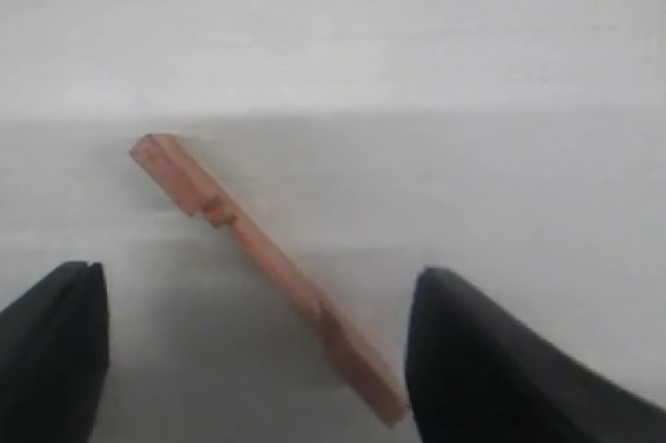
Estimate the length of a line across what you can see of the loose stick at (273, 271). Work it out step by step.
True size ≈ 7.5 cm
Endpoints: (145, 137), (407, 412)
Apparent size = √((407 − 145)² + (412 − 137)²) = 380 px
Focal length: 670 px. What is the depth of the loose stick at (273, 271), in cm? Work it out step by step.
Depth = focal length × true size ÷ apparent size = 670 × 7.5 ÷ 380 = 13.2 cm
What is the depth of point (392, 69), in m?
0.15
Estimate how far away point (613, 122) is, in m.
0.15
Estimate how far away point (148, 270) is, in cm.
15.2
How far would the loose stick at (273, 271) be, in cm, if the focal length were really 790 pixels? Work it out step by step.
Depth = focal length × true size ÷ apparent size = 790 × 7.5 ÷ 380 = 15.6 cm
